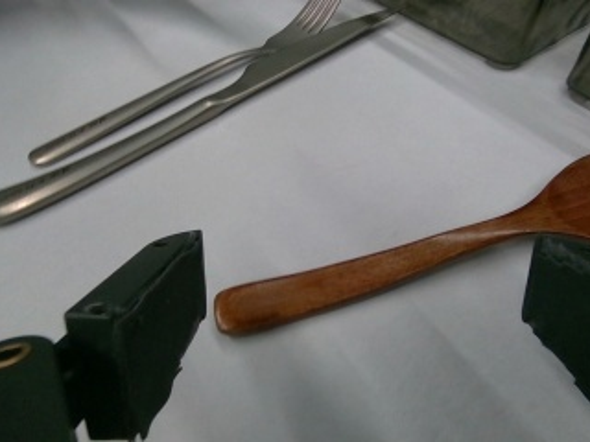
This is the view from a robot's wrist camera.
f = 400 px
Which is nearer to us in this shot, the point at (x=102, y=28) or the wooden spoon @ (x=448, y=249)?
wooden spoon @ (x=448, y=249)
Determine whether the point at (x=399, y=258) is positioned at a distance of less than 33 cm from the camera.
yes
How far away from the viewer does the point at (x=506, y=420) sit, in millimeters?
103
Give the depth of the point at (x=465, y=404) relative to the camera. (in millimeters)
107
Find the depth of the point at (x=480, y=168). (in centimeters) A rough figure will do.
16
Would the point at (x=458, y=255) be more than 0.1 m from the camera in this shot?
yes
